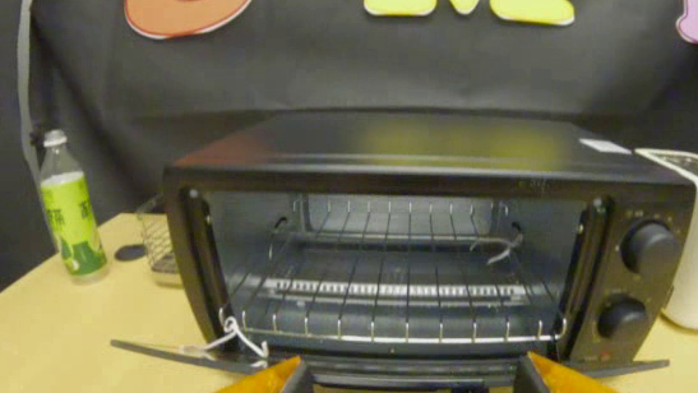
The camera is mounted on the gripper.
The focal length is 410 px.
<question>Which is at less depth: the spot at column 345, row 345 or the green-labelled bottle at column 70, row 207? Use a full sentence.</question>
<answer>When the spot at column 345, row 345 and the green-labelled bottle at column 70, row 207 are compared by distance to the camera, the closer is the spot at column 345, row 345.</answer>
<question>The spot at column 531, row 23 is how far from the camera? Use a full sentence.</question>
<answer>The camera depth at the spot at column 531, row 23 is 56.0 cm.</answer>
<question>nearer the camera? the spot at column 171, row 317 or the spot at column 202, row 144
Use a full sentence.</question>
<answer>The spot at column 171, row 317 and the spot at column 202, row 144 differ in depth, and the closer of them is the spot at column 171, row 317.</answer>
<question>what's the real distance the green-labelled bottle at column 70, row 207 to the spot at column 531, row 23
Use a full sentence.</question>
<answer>The distance of the green-labelled bottle at column 70, row 207 from the spot at column 531, row 23 is about 72.0 cm.</answer>
